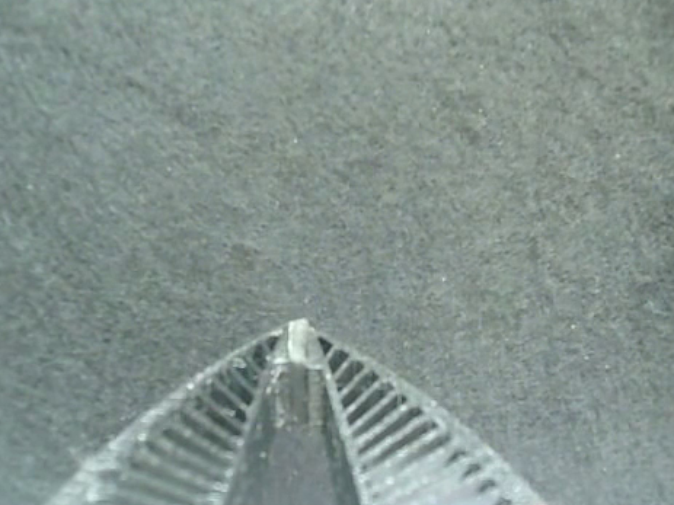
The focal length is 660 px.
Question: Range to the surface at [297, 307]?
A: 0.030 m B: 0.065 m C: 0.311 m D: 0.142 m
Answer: D

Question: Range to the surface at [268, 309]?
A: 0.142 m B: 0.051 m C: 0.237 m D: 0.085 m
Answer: A

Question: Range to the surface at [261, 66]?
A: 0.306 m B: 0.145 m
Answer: B

